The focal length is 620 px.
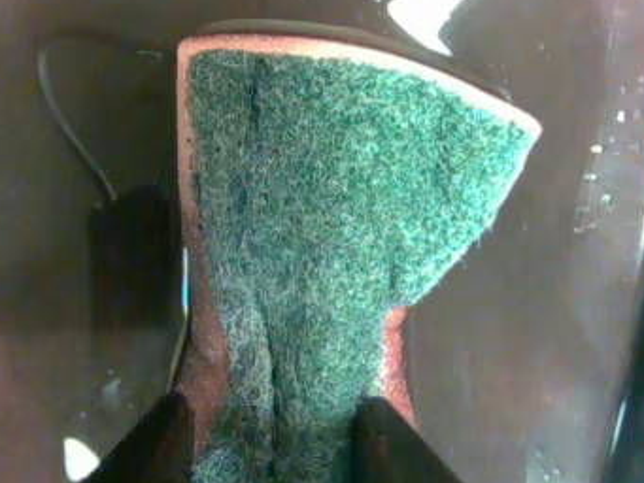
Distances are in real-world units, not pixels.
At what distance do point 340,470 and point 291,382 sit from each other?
0.015 metres

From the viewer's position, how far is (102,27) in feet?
0.328

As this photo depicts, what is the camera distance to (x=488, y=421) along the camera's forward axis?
127 mm

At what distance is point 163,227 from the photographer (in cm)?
11.0

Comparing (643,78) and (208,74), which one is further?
(643,78)

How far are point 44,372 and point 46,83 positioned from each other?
5.4 cm

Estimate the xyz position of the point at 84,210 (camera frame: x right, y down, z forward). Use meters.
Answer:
(-0.043, -0.006, 0.107)

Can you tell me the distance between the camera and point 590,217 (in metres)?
0.118

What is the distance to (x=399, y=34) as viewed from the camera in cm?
10.6

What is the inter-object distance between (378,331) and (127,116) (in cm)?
5.6

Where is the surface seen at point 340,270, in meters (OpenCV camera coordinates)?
(0.002, 0.004, 0.086)

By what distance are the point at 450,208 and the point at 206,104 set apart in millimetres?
37

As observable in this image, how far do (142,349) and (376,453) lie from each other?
0.054 meters

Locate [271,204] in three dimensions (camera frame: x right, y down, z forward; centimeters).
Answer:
(-0.7, -0.5, 8.3)

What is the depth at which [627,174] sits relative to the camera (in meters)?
0.117

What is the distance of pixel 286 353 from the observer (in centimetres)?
8.8

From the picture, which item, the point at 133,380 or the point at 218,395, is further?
the point at 133,380

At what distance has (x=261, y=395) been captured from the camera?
0.090 m

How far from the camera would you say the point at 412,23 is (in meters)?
0.106

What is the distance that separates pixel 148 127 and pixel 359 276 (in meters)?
0.047

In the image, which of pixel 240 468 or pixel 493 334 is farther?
pixel 493 334
